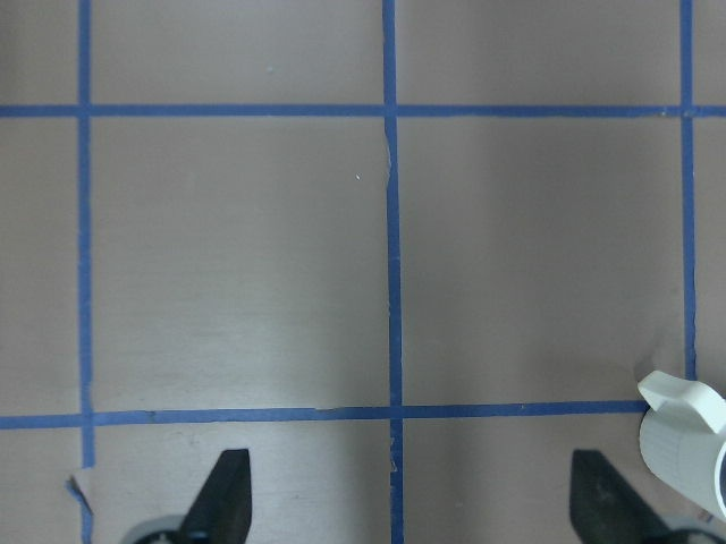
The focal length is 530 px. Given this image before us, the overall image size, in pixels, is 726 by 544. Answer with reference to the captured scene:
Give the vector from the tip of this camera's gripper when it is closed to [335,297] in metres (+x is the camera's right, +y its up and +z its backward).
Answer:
(-0.037, 0.039, -0.255)

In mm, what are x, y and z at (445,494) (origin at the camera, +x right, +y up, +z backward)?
(63, -174, -415)

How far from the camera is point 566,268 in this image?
424 millimetres

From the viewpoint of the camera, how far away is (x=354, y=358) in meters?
0.415

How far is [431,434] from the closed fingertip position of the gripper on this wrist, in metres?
0.268

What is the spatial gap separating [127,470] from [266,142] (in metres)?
0.277

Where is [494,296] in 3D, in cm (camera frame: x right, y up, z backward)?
(10.2, -1.8, -42.1)

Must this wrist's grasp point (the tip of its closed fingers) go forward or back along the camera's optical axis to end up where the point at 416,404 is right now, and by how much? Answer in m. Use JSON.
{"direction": "forward", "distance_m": 0.256}

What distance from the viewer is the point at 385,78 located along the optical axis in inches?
16.57

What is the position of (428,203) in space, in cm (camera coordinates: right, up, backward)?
(5.0, 5.7, -42.0)

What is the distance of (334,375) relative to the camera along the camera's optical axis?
1.358 feet

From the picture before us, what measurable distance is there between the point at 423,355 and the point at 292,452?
128 mm

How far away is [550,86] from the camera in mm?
426

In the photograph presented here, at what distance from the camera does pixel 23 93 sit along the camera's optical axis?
1.339 feet

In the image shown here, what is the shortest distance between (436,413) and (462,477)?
0.055 m

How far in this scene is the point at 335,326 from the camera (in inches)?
16.33

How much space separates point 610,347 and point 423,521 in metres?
0.204

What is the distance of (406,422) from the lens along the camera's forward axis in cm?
41.5

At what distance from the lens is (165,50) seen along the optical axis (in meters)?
0.413

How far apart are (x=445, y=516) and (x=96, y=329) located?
0.309 m

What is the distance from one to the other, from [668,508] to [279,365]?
0.335 m

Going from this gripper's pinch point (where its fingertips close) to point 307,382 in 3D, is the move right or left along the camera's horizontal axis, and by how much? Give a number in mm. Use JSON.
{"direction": "left", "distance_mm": 58}
